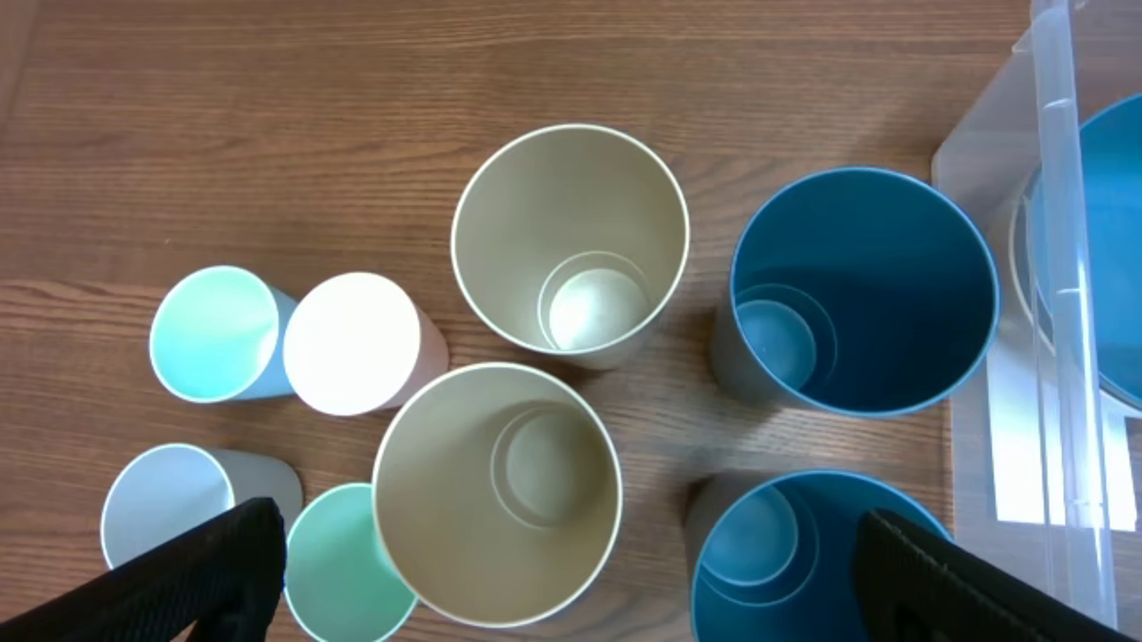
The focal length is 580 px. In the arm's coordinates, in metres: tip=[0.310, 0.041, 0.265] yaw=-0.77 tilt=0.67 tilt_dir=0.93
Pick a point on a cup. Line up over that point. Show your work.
Cup: at (573, 220)
Spot straight below the gripper: (617, 465)
Offset right in the picture: about -0.020 m
Offset up in the picture: about 0.131 m
Picture right, in the arm's axes = (cos(yaw), sin(yaw)) = (cos(-0.77), sin(-0.77)) = (0.718, -0.696)
Picture up, in the arm's axes = (-sin(yaw), cos(yaw)) = (0.696, 0.718)
Move = offset right * picture right + offset up * picture up = -0.020 * (0.718, -0.696) + 0.131 * (0.696, 0.718) = (0.077, 0.108) m
Target = tip + move = (0.310, 0.041) + (0.077, 0.108) = (0.387, 0.149) m
Length of the move = sqrt(0.077^2 + 0.108^2) = 0.133 m
Lined up already (within 0.02 m)? 0.133 >= 0.02, so no
